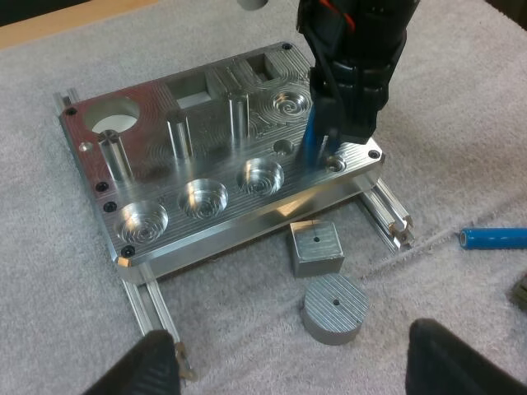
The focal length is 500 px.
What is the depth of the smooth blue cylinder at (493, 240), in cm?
45.0
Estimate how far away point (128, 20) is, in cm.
63.3
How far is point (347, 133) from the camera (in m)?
0.357
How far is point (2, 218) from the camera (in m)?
0.460
